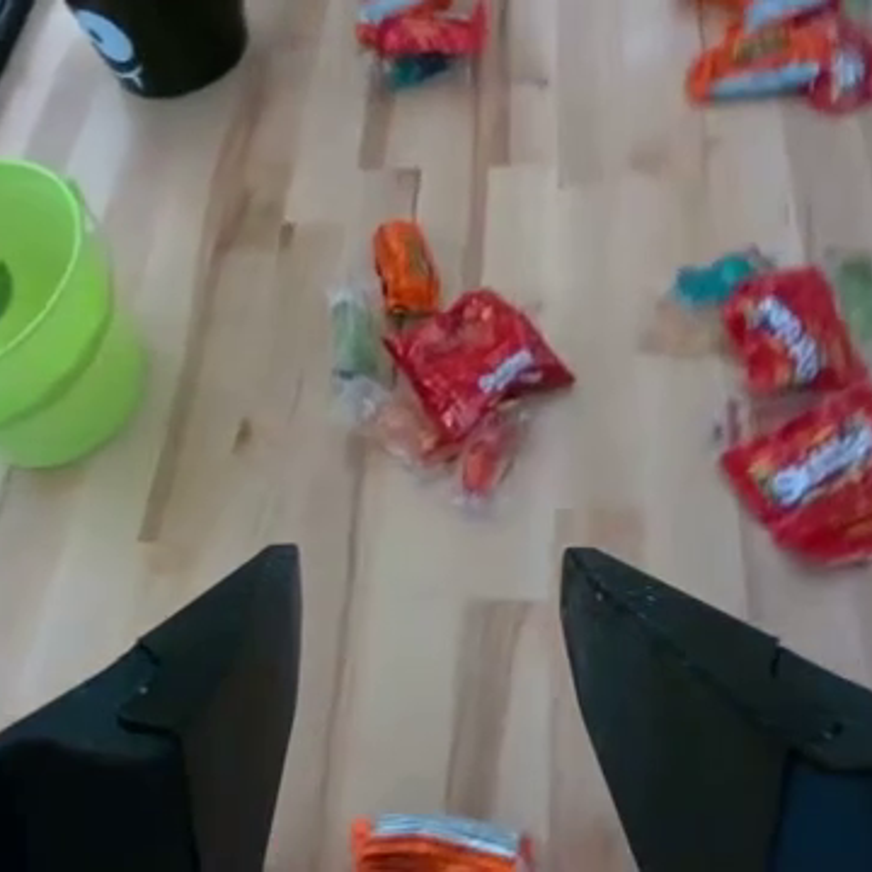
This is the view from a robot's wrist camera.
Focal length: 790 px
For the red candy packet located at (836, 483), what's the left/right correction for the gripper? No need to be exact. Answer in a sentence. My estimate is 0.21 m to the right.
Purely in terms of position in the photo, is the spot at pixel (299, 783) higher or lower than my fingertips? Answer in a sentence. In the photo, the spot at pixel (299, 783) appears lower than the fingertips.
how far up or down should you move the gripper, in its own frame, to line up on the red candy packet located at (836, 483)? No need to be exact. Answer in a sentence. You'd move 0.09 m down.
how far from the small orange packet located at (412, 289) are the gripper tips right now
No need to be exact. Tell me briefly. 0.36 m from the fingertips.
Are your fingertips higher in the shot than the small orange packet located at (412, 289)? No.
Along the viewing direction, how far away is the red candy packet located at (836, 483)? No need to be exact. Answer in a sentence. The depth is 0.36 m.
